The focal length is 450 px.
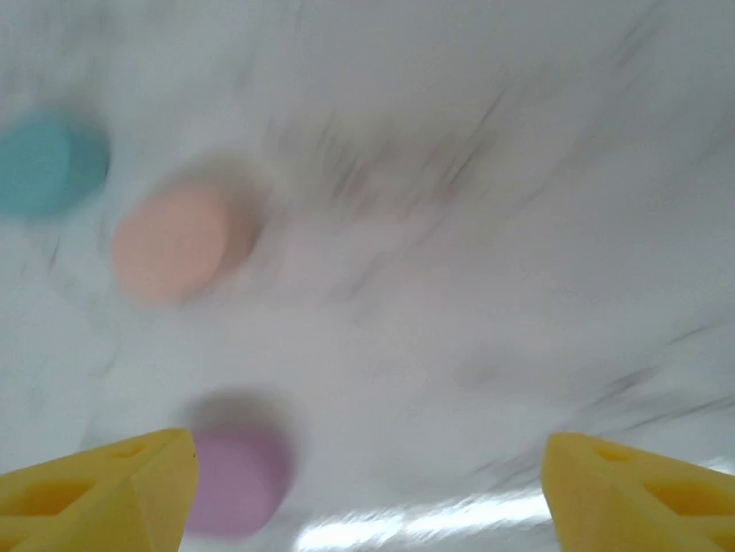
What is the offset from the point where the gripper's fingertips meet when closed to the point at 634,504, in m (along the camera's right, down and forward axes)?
(0.037, -0.004, -0.030)

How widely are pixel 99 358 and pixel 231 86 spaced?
146mm

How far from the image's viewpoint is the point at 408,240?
0.178m

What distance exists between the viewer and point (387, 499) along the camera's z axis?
0.606ft

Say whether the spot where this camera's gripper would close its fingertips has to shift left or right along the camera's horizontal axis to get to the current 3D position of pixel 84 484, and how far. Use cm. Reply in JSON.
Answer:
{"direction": "left", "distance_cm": 4.5}

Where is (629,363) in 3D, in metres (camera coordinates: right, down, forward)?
(0.092, 0.030, 0.158)

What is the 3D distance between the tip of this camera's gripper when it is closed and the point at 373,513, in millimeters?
112

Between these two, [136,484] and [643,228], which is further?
[643,228]

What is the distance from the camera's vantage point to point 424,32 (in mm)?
174

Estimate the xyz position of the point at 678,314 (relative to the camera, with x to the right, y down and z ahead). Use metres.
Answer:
(0.106, 0.012, 0.153)

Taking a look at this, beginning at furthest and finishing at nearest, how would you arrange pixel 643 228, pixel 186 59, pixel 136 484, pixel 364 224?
pixel 186 59, pixel 364 224, pixel 643 228, pixel 136 484

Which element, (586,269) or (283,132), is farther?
(283,132)

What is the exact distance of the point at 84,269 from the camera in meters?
0.224

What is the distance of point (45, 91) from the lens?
0.743 ft

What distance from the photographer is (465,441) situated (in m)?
0.175

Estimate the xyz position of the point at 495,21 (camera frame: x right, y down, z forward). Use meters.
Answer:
(0.047, -0.095, 0.166)

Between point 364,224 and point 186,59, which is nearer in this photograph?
point 364,224

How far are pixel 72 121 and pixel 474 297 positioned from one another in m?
0.205

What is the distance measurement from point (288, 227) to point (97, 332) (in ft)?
0.381

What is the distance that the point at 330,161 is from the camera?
0.186m

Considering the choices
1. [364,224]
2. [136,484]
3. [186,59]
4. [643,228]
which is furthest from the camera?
[186,59]

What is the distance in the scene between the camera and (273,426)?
198 millimetres

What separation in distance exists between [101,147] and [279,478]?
0.576 feet

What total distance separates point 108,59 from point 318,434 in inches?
7.92

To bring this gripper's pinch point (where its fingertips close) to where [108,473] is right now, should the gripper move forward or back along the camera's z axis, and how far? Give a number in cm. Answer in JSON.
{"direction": "back", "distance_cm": 2.1}

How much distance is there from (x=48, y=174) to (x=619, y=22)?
0.234 meters

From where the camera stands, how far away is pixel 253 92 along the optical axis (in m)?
0.195
